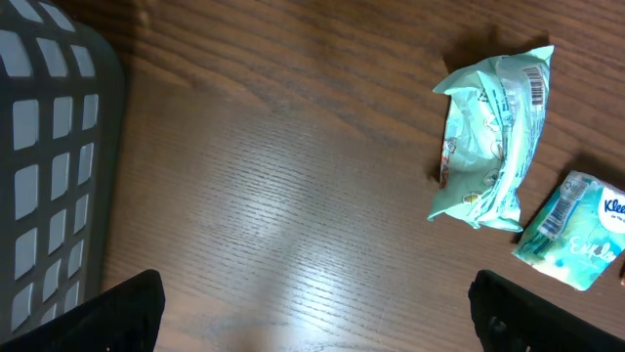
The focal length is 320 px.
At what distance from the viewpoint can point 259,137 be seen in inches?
9.47

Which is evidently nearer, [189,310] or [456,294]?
[456,294]

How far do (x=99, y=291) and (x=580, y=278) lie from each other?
0.394m

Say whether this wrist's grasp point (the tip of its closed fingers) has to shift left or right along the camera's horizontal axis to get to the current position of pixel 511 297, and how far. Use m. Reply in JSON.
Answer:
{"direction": "right", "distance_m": 0.048}

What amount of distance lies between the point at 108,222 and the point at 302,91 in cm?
20.1

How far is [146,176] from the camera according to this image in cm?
25.6

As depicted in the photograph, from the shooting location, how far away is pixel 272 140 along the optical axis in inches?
9.47

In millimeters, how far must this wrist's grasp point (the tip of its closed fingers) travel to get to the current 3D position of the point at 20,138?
147

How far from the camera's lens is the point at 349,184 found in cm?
24.7

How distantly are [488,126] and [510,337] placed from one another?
0.486ft

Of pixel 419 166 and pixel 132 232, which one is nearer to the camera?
pixel 419 166

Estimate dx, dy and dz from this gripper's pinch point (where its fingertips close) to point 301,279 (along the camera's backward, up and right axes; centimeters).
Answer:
(-18.0, -5.5, -1.1)

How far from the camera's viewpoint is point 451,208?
0.210 meters

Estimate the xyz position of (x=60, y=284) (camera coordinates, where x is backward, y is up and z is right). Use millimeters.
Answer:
(-209, -71, -170)

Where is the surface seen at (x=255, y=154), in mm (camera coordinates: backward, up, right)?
(-245, 17, -46)

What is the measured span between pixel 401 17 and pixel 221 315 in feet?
0.943

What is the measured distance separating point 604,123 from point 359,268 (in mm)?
207

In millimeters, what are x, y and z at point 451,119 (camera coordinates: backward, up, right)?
(-220, 40, 95)

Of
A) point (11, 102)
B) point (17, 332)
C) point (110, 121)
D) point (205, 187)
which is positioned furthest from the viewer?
point (205, 187)

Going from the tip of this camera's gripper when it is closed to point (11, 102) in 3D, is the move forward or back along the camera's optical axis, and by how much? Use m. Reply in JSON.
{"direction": "forward", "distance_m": 0.036}

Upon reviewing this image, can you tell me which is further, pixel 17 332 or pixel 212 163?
pixel 212 163

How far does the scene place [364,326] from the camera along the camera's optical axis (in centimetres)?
28.5

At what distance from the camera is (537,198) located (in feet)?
0.787

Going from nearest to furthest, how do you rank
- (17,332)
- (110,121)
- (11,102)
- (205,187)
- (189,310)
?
(11,102) → (17,332) → (110,121) → (205,187) → (189,310)

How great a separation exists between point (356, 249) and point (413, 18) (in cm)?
17.7

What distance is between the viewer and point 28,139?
14.5 cm

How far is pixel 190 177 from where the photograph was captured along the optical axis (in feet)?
0.833
